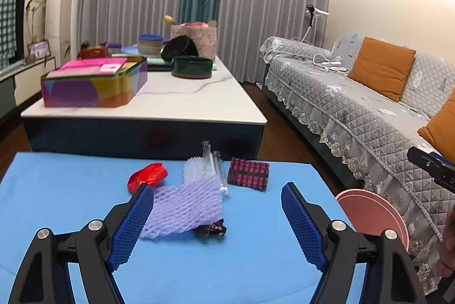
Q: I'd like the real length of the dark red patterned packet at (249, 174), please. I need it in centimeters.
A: about 7.6 centimeters
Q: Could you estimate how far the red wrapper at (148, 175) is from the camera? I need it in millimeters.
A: about 306 millimeters
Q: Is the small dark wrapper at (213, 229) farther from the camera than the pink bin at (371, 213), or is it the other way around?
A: the pink bin
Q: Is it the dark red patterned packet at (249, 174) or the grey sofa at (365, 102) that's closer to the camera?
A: the dark red patterned packet
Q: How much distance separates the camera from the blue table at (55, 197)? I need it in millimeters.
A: about 262 millimeters
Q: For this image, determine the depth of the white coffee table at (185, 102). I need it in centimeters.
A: about 44.2 centimeters
